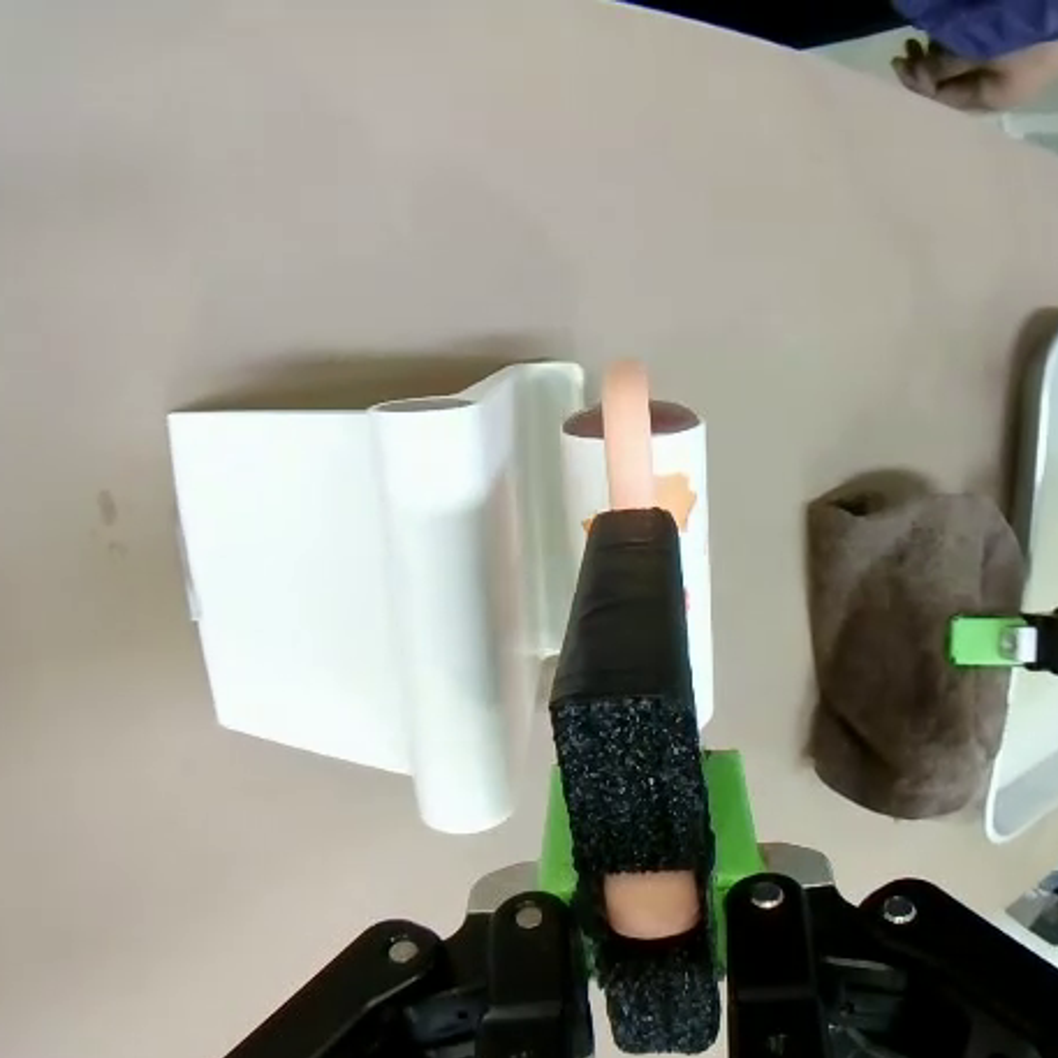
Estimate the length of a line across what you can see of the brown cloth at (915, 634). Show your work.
True size ≈ 17.6 cm
Endpoints: (915, 475), (915, 818)
Size in the image = 818 - 475 = 343 px
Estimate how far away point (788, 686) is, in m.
0.401
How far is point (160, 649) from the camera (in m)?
0.232
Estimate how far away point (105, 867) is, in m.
0.235
